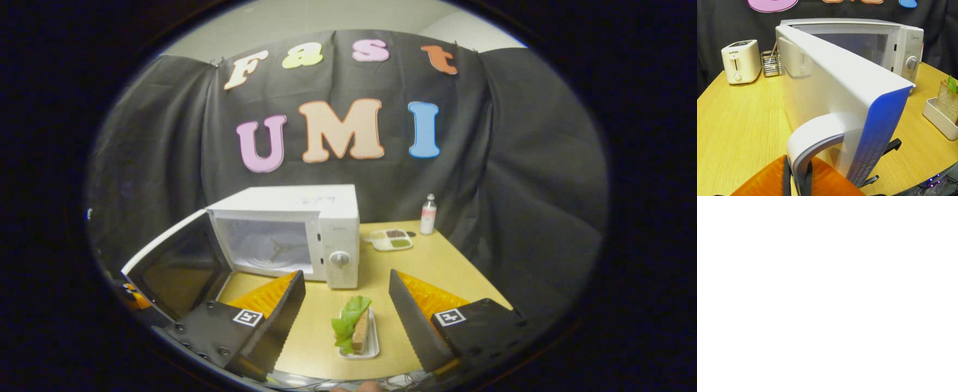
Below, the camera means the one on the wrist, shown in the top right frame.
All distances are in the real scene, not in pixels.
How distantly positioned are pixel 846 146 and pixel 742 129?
0.33m

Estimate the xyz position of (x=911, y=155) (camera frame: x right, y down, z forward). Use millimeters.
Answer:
(184, 141, 306)

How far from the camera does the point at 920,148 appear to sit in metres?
0.32

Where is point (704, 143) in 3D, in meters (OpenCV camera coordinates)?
(-0.276, 0.129, 0.294)

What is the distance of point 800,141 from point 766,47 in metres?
0.76

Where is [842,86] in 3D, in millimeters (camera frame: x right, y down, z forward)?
(9, -8, 105)

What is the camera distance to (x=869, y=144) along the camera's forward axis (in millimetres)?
105

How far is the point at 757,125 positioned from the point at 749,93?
0.621ft

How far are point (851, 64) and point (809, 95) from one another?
0.241ft

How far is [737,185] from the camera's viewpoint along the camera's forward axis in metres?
0.22

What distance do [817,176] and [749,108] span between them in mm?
389

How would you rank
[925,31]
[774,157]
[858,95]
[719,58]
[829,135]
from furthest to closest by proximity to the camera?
[925,31], [719,58], [774,157], [829,135], [858,95]

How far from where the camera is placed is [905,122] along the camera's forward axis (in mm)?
410

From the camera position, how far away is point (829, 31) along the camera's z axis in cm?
35.7

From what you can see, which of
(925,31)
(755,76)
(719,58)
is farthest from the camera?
(925,31)

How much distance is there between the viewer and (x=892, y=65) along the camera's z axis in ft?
1.51

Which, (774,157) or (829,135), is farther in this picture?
(774,157)

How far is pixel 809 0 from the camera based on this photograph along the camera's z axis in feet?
2.14

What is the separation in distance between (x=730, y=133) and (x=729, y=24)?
627 mm

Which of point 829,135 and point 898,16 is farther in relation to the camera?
point 898,16

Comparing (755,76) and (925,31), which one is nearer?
(755,76)

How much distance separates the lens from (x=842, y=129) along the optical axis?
11.4 centimetres

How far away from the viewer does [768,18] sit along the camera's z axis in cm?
66.5
